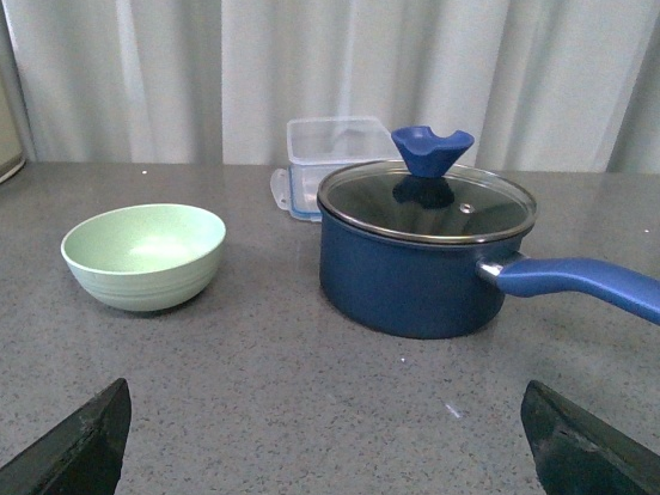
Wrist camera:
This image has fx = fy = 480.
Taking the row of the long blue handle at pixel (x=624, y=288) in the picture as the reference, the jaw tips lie below it.
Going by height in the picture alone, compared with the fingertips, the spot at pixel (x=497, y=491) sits lower.
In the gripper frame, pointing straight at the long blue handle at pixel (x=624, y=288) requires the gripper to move down.
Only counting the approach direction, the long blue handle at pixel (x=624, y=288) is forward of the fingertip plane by 14.4 cm.
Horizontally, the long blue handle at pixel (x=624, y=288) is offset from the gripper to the right.
